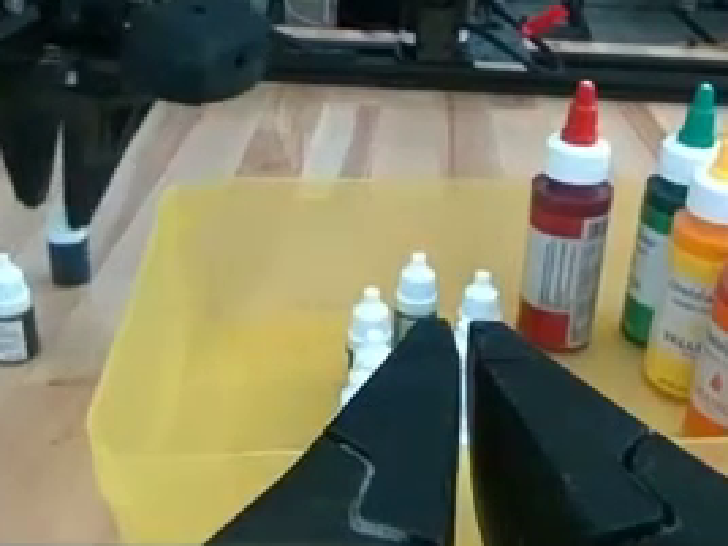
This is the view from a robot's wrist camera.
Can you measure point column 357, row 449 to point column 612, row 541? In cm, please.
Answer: The vector from point column 357, row 449 to point column 612, row 541 has a length of 2.2cm.
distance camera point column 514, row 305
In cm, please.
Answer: The depth of point column 514, row 305 is 42.5cm.
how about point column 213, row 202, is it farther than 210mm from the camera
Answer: Yep.
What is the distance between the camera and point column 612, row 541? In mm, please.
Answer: Along the camera's viewing axis, point column 612, row 541 is 62mm out.
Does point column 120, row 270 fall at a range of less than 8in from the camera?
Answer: Nope.
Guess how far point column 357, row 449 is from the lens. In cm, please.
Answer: Point column 357, row 449 appears at a camera distance of 7.3cm.
